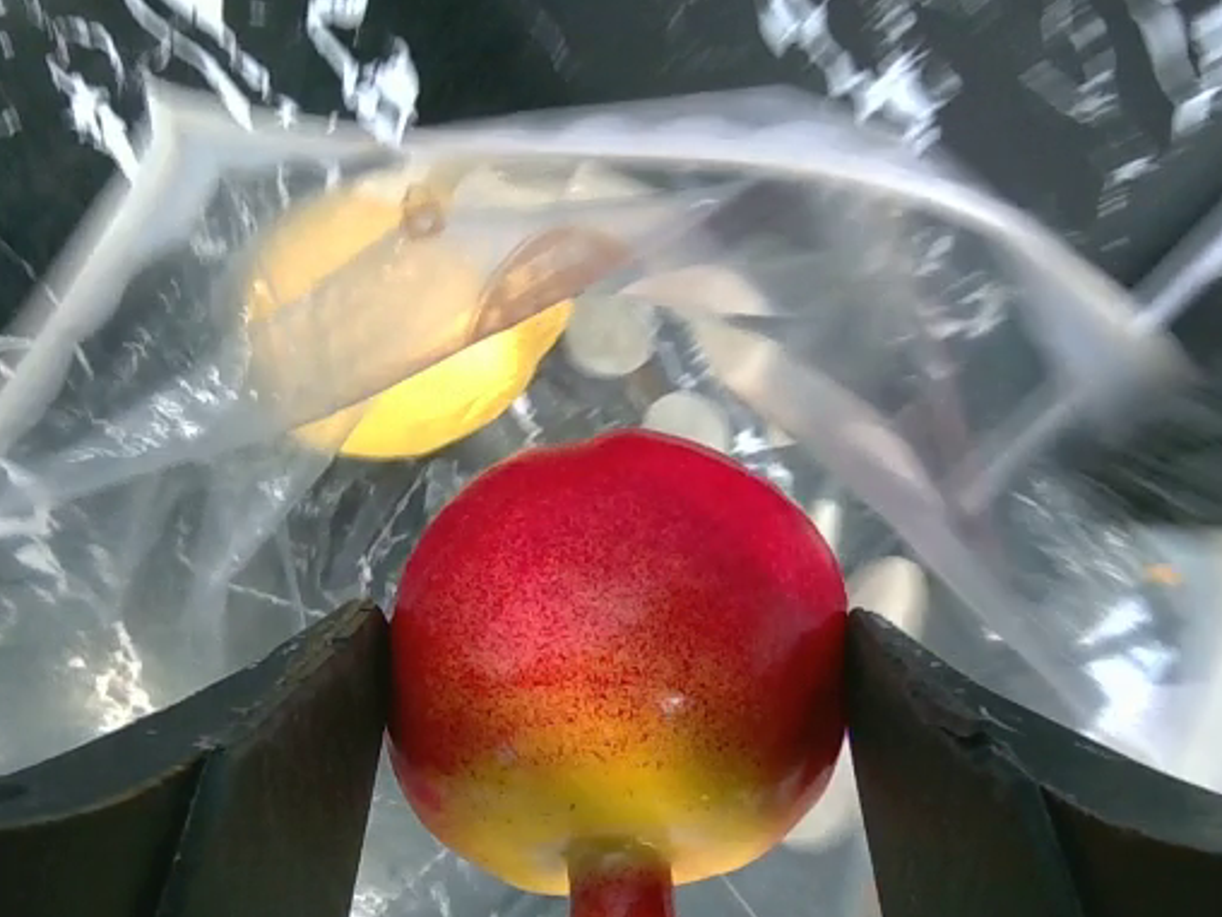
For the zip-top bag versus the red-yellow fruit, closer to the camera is the red-yellow fruit.
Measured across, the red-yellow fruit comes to 7 cm.
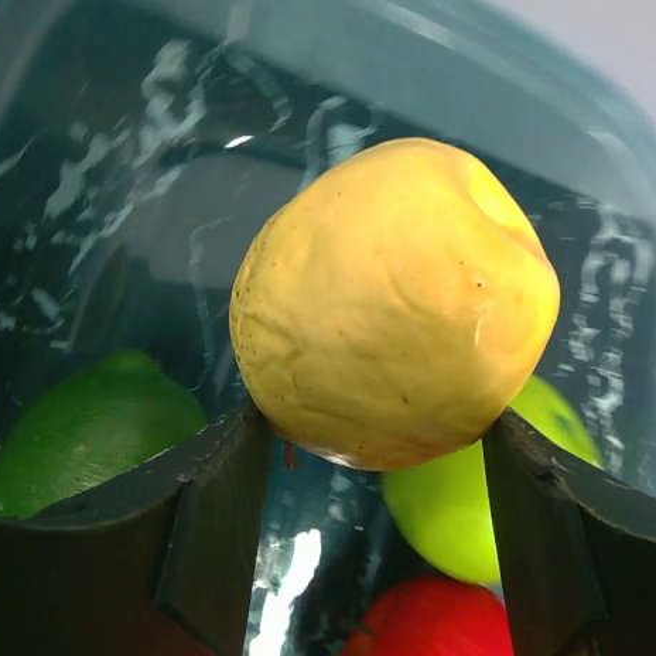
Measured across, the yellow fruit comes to 7 cm.
